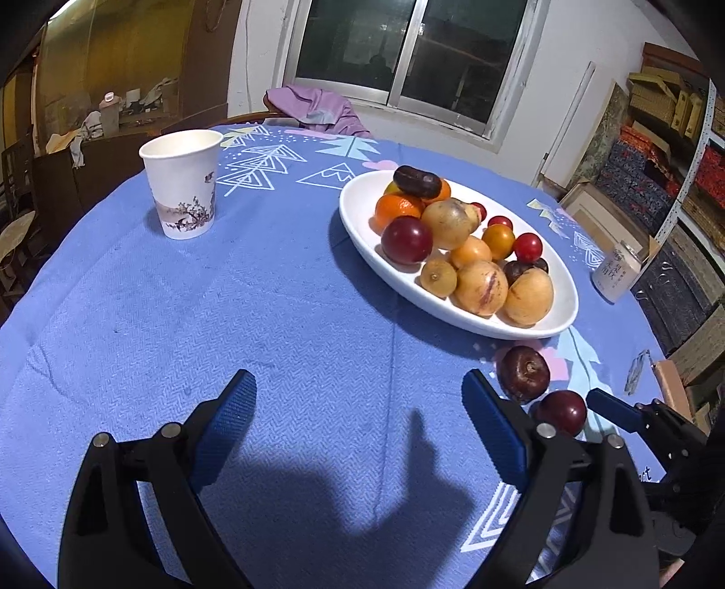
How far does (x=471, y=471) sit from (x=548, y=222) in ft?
1.656

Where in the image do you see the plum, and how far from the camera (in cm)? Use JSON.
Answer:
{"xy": [562, 412], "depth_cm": 13.5}

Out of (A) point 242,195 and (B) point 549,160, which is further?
(B) point 549,160

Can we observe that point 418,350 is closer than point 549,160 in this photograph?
Yes

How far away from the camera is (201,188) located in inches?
7.34

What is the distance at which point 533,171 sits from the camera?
3.985 ft

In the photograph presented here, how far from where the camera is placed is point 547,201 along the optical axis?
525 mm

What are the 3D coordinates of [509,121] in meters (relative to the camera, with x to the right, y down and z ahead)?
(0.774, -0.909, 1.062)

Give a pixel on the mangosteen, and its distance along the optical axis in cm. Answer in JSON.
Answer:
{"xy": [523, 372], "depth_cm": 16.4}

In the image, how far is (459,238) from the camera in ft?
0.703

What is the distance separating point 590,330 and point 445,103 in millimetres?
1388

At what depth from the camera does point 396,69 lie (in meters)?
1.020

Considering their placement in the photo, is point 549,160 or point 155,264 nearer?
point 155,264

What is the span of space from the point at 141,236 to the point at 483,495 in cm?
33.0

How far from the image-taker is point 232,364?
0.147 meters

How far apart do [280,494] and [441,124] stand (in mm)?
1488

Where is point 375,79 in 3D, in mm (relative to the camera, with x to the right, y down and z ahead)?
(88, -1104, 1080)

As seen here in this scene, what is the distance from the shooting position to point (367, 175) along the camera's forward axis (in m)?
0.284

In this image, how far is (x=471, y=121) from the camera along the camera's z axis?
1.182 meters

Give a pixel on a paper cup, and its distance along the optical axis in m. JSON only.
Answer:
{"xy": [181, 181], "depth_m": 0.168}
